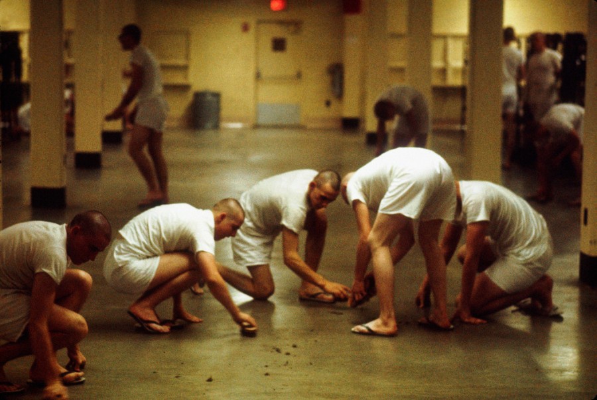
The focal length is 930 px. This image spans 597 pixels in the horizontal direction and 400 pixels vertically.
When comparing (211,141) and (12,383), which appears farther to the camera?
(211,141)

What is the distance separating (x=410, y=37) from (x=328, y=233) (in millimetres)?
5637

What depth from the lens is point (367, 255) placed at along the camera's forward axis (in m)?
5.27

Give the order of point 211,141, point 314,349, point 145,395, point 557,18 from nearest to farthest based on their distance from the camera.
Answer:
point 145,395 → point 314,349 → point 211,141 → point 557,18

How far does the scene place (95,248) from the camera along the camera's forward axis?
159 inches

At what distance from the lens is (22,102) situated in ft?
66.4

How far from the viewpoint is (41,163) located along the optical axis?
372 inches

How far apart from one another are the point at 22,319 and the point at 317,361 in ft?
4.75

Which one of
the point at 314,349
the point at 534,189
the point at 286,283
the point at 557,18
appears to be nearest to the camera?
the point at 314,349

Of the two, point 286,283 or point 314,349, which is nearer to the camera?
point 314,349

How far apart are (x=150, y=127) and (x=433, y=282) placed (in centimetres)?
493

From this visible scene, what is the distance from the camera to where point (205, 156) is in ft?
49.3

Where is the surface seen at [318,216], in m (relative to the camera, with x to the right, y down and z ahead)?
(0.13, 0.10, 5.92)

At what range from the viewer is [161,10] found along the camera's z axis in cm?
2277

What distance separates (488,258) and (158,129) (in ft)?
15.4

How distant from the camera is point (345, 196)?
5543 mm

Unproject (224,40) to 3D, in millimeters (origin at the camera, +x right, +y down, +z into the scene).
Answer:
(-1836, -3961, 23062)

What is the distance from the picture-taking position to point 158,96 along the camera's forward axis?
9578mm

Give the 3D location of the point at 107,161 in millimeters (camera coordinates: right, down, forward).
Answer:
(-2872, -574, 13992)

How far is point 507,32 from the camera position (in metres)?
13.1

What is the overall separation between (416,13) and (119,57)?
5451mm

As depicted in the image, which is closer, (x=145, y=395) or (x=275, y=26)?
(x=145, y=395)

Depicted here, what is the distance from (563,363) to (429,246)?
1018 mm
